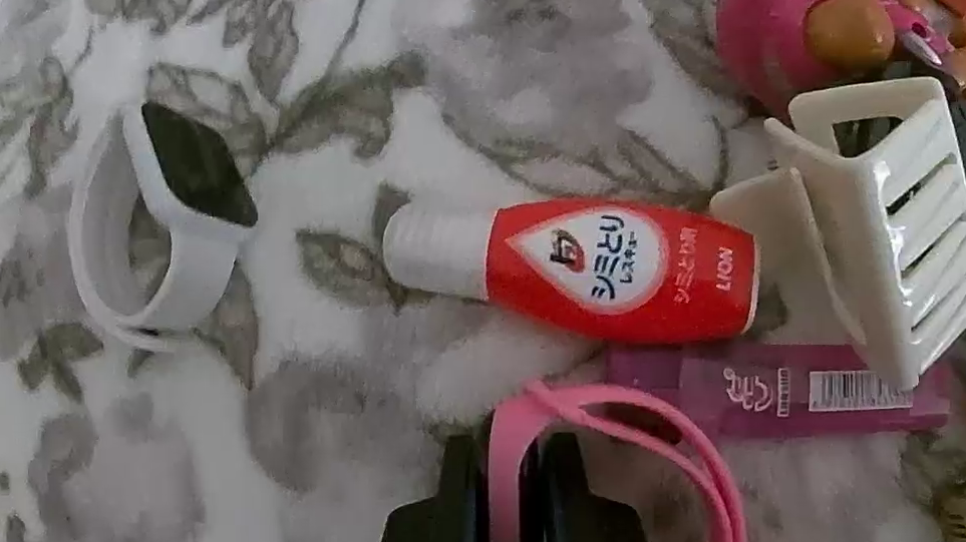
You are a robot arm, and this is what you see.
Operator: If the white smartwatch were knocked straight sideways toward the farther of the photo's left and right edges, which edge would it head for, right or left?
Robot: Right
Operator: If the white smartwatch slid into the red bottle @ <605, 269>, which way would the red bottle @ <605, 269> get knocked from the camera's view, right or left?
Robot: Right
Operator: If the photo is cropped starting at the upper edge, would the red bottle @ <605, 269> be removed before the white smartwatch?
Robot: No
